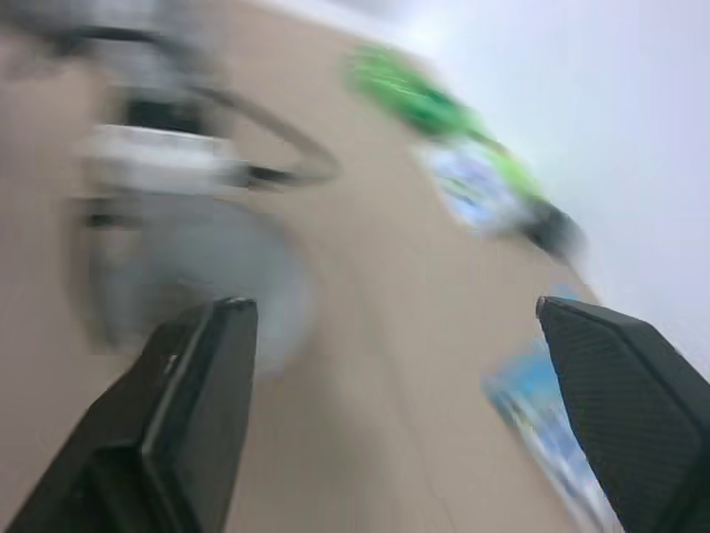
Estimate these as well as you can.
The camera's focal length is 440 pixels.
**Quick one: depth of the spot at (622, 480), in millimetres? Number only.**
72

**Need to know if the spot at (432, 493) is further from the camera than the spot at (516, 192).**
Nope

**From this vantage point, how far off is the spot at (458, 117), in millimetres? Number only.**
652

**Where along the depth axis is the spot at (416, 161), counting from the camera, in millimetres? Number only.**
593

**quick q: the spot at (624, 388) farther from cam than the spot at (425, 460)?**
Nope

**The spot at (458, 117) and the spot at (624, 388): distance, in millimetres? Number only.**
640

